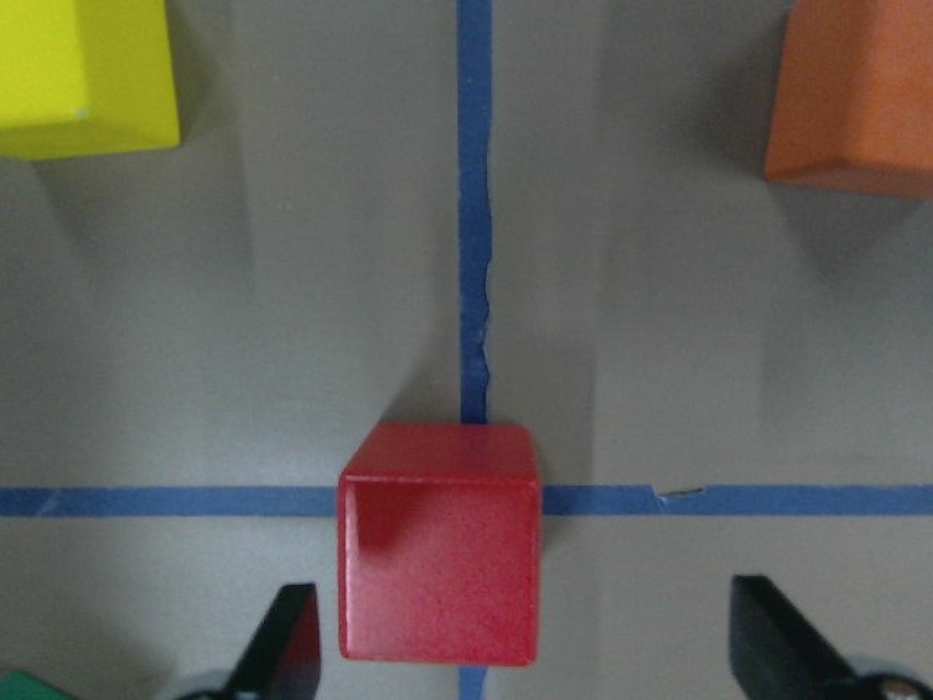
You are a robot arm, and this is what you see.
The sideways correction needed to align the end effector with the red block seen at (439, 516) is 2 centimeters left.
